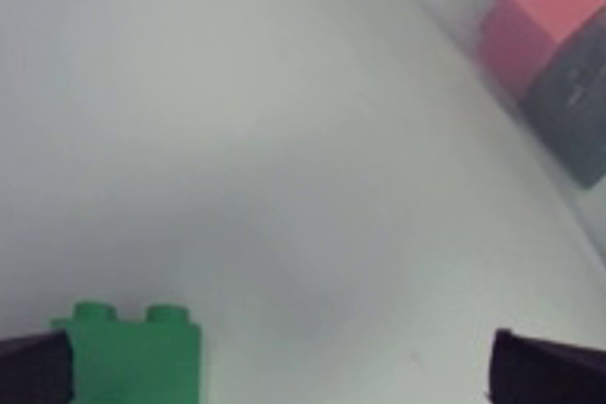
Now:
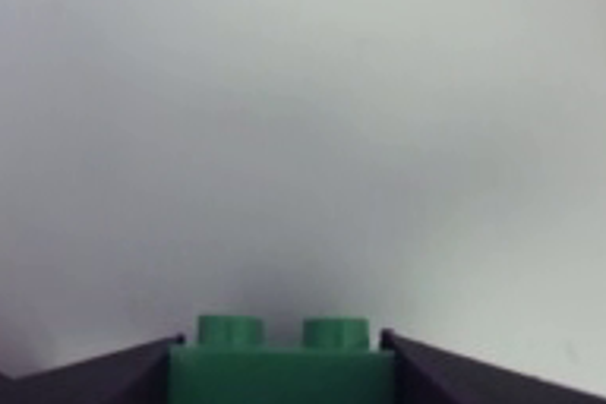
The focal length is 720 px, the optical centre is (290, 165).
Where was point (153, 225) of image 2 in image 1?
[81, 291]
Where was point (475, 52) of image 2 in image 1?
[318, 140]
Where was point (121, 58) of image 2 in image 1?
[49, 168]
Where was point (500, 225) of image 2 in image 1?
[348, 268]
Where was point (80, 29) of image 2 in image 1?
[17, 149]
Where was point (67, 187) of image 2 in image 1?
[14, 267]
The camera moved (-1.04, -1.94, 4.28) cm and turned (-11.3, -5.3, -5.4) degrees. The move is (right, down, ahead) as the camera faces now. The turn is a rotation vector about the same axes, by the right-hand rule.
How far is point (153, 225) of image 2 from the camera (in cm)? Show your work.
Match in image 1: (81, 291)
Lens distortion: too large to triangulate
Estimated depth ≈ 13.7 cm
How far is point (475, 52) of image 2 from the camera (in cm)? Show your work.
Match in image 1: (318, 140)
Lens distortion: small
Corrected for the turn = (318, 140) rotated by (11.3, 5.3, 5.4) degrees = (396, 0)
Disparity in x = 396 - 475 = -79 px
Pixels from centre = 396 - 290 = 106 px
Depth = (focal length * move right - pixels from centre * move ahead) / disparity = (720 * (-1.04) - 106 * 4.28) / (-79) = (-748.8 - 453.68) / (-79) = -1202.48 / (-79) = 15.2 cm
